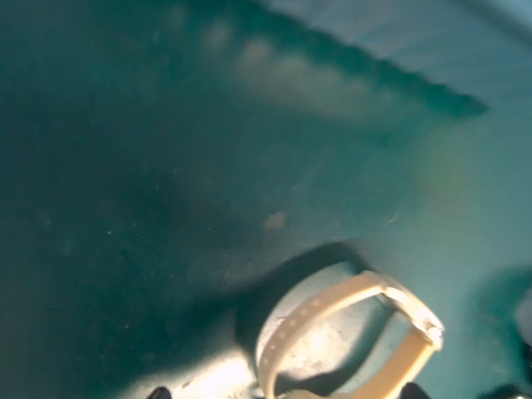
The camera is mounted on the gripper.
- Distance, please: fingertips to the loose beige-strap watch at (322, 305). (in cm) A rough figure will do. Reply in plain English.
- The separation between the fingertips and the loose beige-strap watch at (322, 305) measures 3 cm.
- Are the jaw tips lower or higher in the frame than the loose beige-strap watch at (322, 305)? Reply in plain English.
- The jaw tips are lower in the frame.
